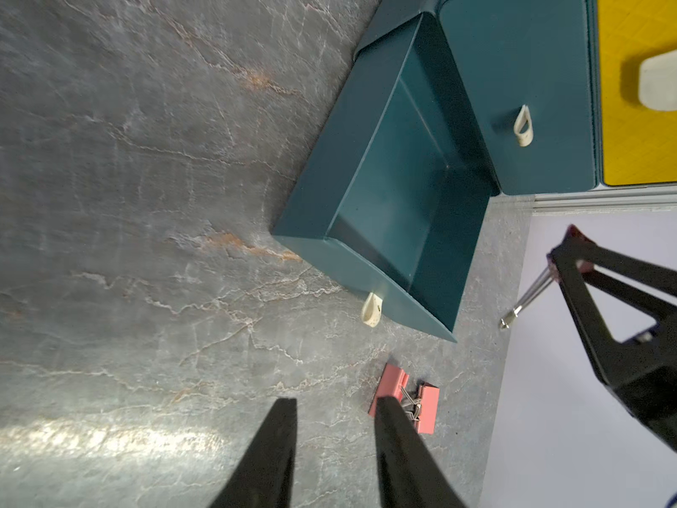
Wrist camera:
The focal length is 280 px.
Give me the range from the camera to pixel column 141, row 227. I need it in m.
0.144 m or so.
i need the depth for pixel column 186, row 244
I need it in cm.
That's 16.0 cm.
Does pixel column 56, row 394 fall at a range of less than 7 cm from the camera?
No.
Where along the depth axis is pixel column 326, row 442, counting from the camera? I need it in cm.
I'd estimate 25.1 cm.
